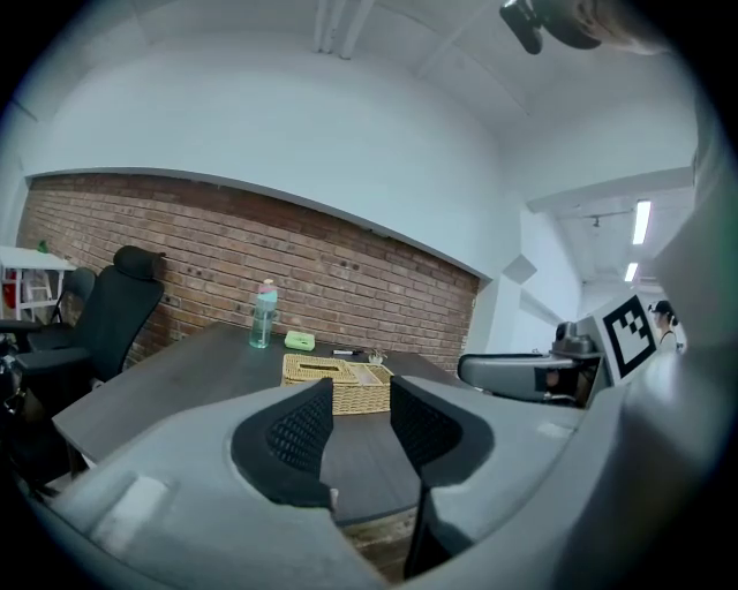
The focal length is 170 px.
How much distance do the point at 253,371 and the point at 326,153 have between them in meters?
1.008

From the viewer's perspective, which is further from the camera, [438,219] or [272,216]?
[438,219]

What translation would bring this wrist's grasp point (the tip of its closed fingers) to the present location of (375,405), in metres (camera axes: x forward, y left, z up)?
(0.316, -0.011, -0.253)

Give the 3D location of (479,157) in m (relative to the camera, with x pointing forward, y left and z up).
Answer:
(1.167, -0.992, 1.222)

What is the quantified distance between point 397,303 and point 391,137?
41.48 inches

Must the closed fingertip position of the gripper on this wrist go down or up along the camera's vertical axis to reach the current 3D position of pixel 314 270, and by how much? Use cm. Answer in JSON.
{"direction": "up", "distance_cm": 17.4}

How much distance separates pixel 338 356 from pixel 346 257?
0.526m

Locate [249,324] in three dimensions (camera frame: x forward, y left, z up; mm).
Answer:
(784, 609, -161)

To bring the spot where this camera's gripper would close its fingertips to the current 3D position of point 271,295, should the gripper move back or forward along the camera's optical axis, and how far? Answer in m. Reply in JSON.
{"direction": "forward", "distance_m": 0.515}

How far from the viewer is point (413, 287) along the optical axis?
111.5cm

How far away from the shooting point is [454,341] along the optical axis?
1.288 metres

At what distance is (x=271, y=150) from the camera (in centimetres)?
64.1

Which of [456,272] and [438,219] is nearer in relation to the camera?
[438,219]

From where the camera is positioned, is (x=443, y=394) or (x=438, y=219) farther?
(x=438, y=219)

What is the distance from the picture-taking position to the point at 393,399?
10.5 centimetres

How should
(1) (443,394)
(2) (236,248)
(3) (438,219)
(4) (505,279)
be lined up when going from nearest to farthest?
(1) (443,394) → (2) (236,248) → (3) (438,219) → (4) (505,279)

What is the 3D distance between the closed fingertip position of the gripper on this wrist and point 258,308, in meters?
0.662

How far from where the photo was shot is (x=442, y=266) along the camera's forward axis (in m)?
1.196

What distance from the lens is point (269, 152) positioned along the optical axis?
25.15 inches

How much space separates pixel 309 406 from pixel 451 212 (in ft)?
4.190

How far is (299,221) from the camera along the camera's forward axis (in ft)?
2.785

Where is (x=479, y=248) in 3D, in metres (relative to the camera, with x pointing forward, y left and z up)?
(1.158, -0.830, 0.337)

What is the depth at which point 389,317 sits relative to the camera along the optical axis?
3.491 feet

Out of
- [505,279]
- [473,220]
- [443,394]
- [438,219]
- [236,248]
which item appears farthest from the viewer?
[505,279]

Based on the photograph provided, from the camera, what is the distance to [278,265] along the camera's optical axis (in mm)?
827

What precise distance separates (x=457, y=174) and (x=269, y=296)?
1441mm

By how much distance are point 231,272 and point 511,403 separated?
3.384 feet
